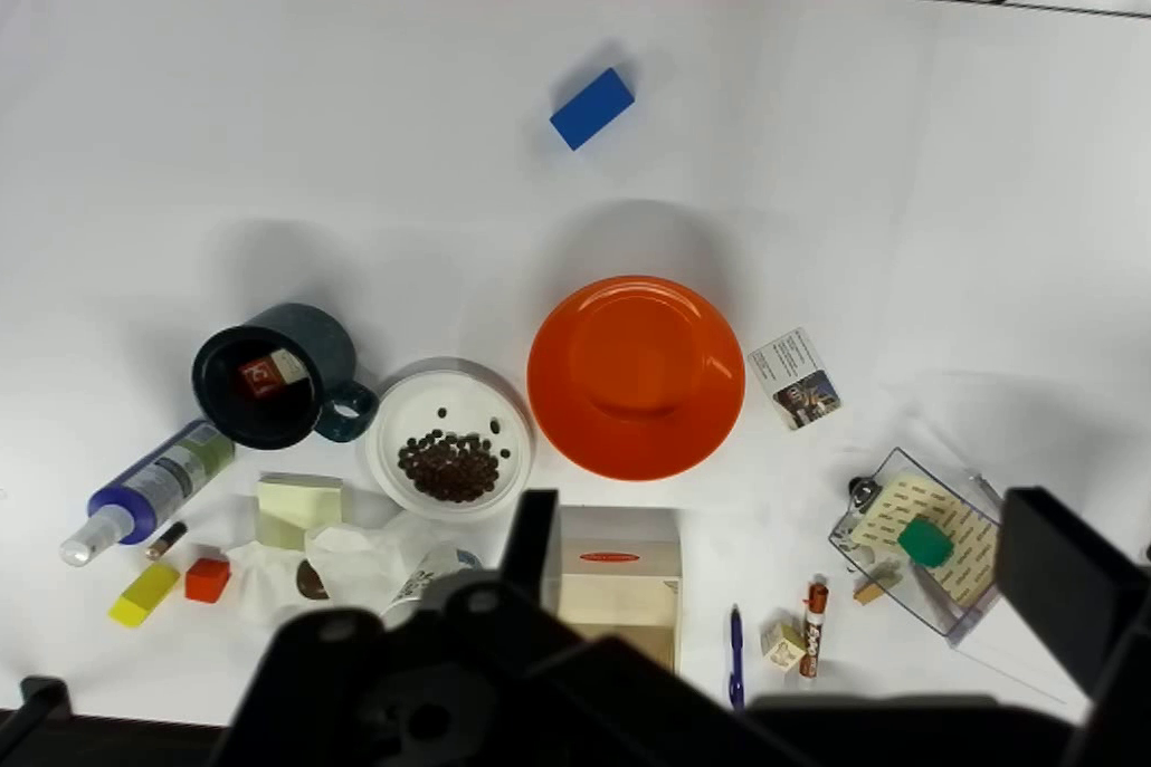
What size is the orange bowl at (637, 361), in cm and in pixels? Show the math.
Real size: about 17.5 cm
Edge pixels: (528, 378), (743, 378)
Apparent size = 743 - 528 = 215 px
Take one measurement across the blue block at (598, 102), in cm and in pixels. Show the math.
Real size: about 5.6 cm
Edge pixels: (561, 134), (622, 83)
Apparent size = sqrt((622 - 561)^2 + (134 - 83)^2) = 80 px
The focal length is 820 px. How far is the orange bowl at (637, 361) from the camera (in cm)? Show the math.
Distance = focal length * real size / apparent size = 820 * 17.5 / 215 = 66.7 cm
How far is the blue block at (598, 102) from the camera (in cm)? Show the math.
Distance = focal length * real size / apparent size = 820 * 5.6 / 80 = 57.4 cm
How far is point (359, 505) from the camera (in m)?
0.776
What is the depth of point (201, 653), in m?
0.847
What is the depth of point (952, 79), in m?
0.600
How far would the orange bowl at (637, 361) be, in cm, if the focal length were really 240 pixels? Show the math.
Distance = focal length * real size / apparent size = 240 * 17.5 / 215 = 19.5 cm
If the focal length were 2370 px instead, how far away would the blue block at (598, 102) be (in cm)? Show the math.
Distance = focal length * real size / apparent size = 2370 * 5.6 / 80 = 165.9 cm
